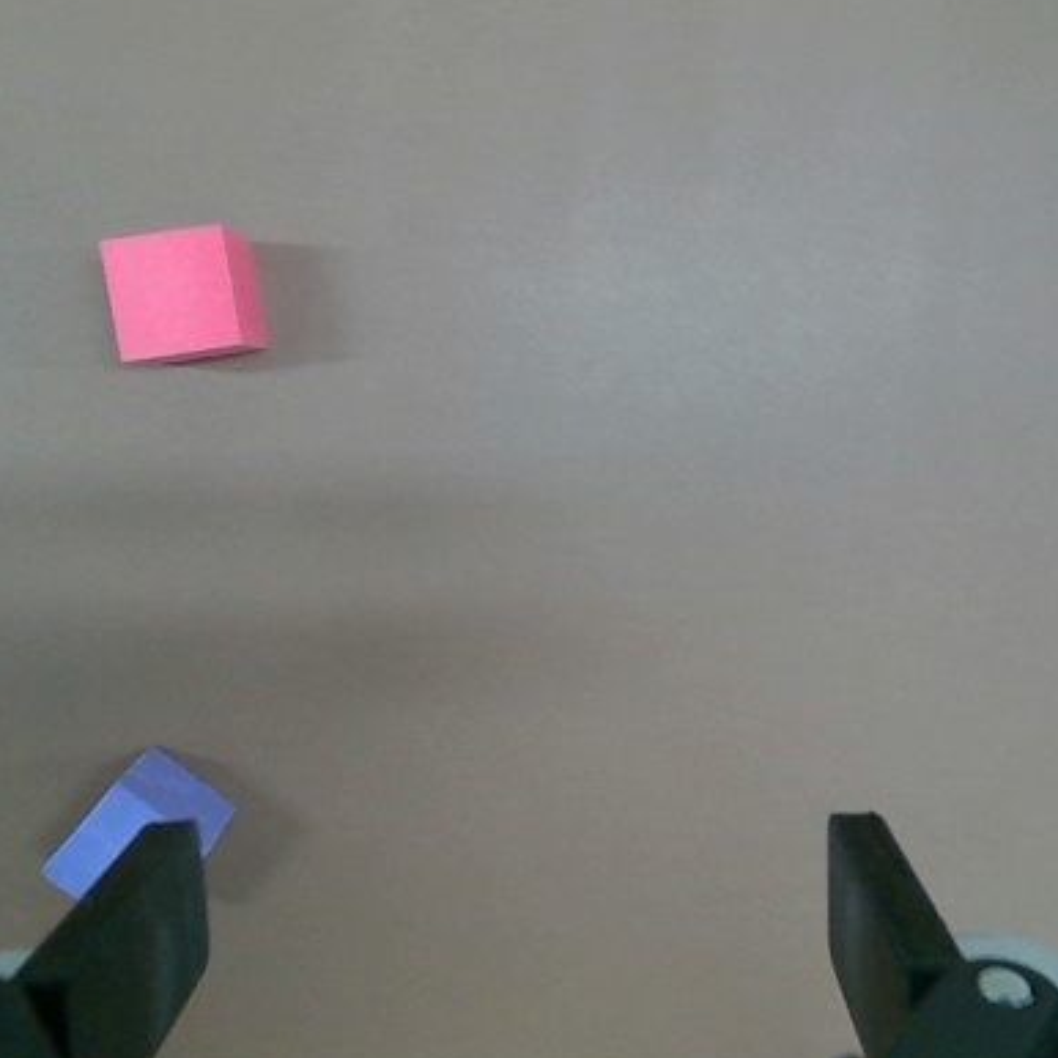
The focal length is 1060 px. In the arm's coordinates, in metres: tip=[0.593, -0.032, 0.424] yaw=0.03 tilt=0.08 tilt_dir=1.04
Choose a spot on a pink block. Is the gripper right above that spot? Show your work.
Pink block: at (185, 286)
Spot straight below the gripper: (531, 514)
Error right in the picture ~ -0.166 m
Error up in the picture ~ 0.121 m
Picture right, in the arm's axes = (cos(yaw), sin(yaw)) = (cos(0.03), sin(0.03)) = (1.000, 0.030)
Picture up, in the arm's axes = (-sin(yaw), cos(yaw)) = (-0.030, 1.000)
Move = error right * picture right + error up * picture up = -0.166 * (1.000, 0.030) + 0.121 * (-0.030, 1.000) = (-0.170, 0.116) m
Goal = tip + move = (0.593, -0.032) + (-0.170, 0.116) = (0.423, 0.084) m
Length of the move = sqrt((-0.170)**2 + 0.116**2) = 0.206 m
Lined up (within 0.02 m)? 0.206 >= 0.02, so no
